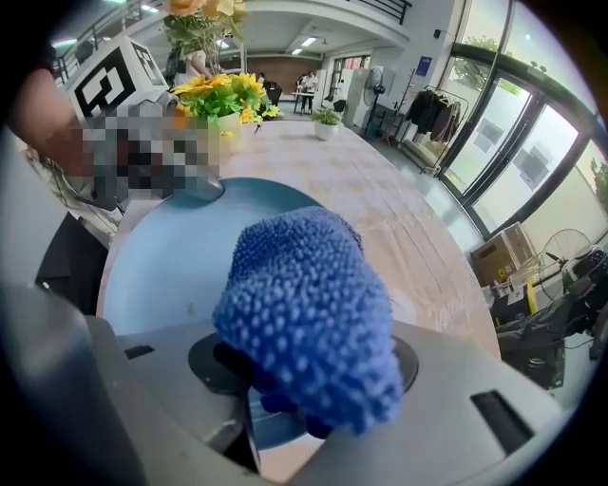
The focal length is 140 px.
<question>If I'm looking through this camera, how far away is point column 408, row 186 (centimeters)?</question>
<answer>The depth is 26.4 cm.</answer>
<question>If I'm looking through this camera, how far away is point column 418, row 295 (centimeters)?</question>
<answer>The depth is 14.1 cm.</answer>
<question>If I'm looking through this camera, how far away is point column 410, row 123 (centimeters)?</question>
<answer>The depth is 204.2 cm.</answer>
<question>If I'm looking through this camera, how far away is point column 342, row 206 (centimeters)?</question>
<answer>The depth is 20.3 cm.</answer>
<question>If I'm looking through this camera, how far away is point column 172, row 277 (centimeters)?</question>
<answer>The depth is 9.5 cm.</answer>
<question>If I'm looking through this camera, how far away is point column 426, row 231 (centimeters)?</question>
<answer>The depth is 20.0 cm.</answer>
